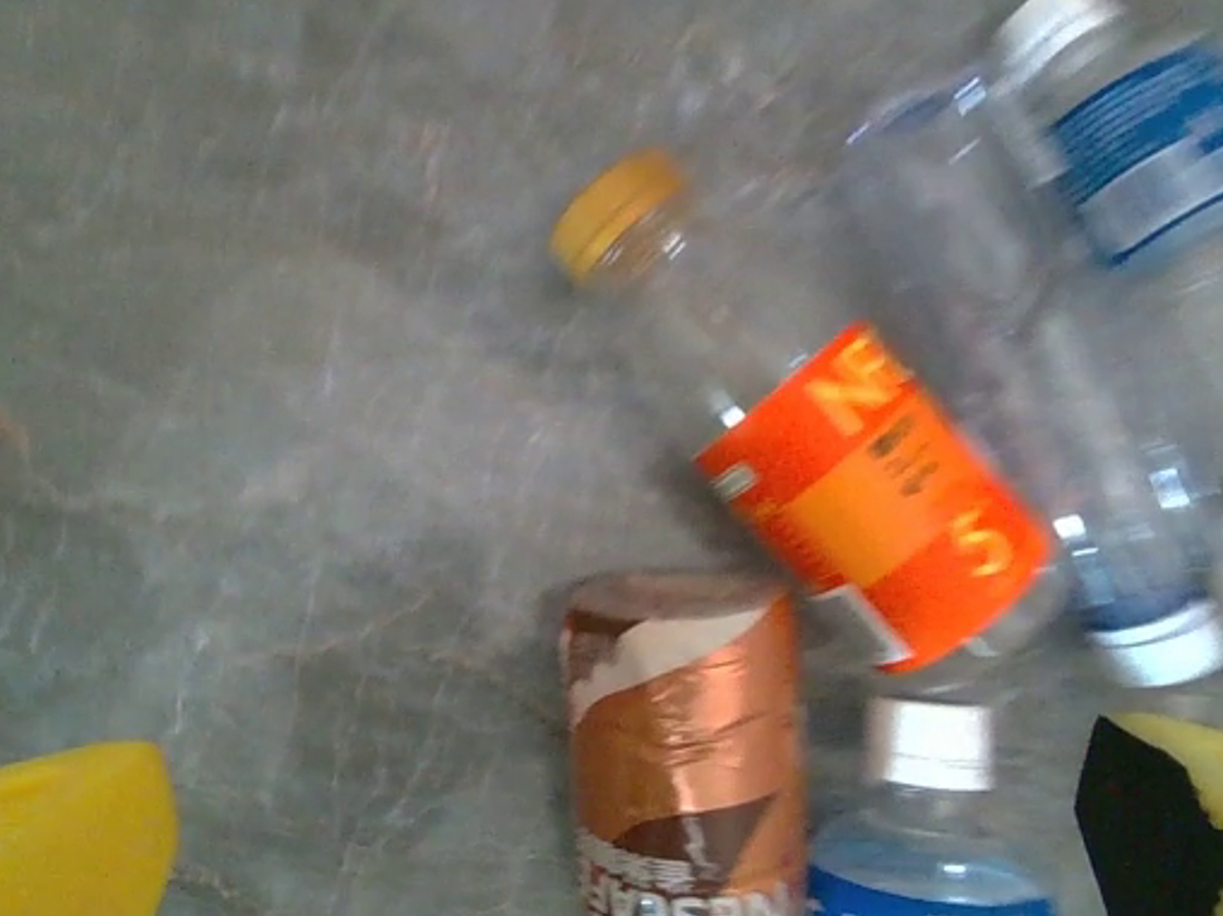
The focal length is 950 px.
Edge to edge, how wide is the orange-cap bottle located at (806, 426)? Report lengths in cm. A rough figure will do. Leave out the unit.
6
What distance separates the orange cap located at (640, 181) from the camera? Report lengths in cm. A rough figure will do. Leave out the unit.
25
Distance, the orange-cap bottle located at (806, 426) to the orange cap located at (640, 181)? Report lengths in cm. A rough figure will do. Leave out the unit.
8
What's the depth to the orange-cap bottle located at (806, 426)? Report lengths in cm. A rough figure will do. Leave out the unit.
23
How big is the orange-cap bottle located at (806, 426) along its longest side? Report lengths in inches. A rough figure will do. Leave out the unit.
6
